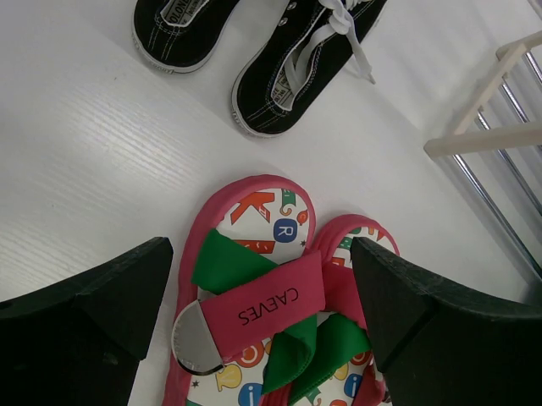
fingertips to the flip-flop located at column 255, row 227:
12.8cm
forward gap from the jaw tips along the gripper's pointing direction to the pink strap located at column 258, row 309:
1.2cm
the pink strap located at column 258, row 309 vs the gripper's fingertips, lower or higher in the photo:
lower
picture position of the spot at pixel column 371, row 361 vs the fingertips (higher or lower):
lower
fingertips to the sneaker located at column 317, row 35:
18.7cm
